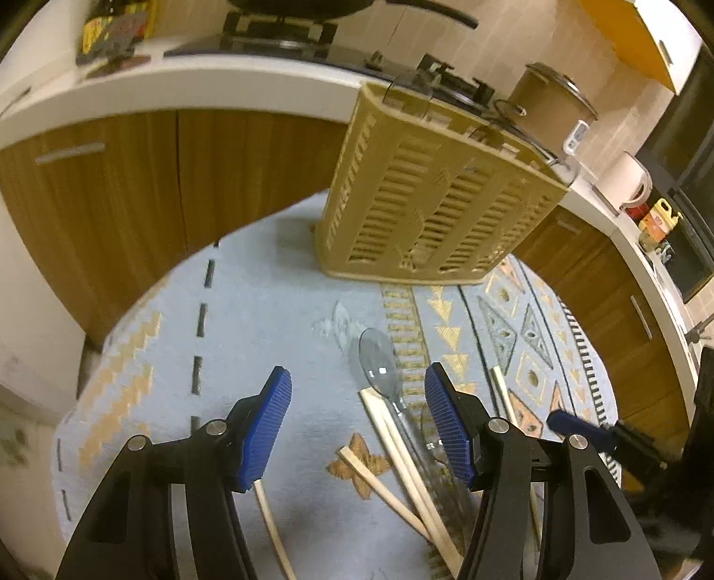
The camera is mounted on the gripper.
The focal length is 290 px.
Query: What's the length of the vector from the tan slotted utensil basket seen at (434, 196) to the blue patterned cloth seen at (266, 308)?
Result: roughly 14.1 cm
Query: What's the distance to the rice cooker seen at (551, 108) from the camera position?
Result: roughly 53.7 cm
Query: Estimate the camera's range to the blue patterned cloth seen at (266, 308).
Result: roughly 20.3 cm
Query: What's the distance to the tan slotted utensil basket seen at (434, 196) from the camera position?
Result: roughly 17.8 cm
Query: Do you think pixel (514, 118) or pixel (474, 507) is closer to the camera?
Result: pixel (474, 507)
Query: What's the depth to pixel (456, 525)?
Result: roughly 14.5 cm
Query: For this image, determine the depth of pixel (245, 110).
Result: roughly 26.1 cm
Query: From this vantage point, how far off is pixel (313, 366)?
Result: roughly 19.0 cm
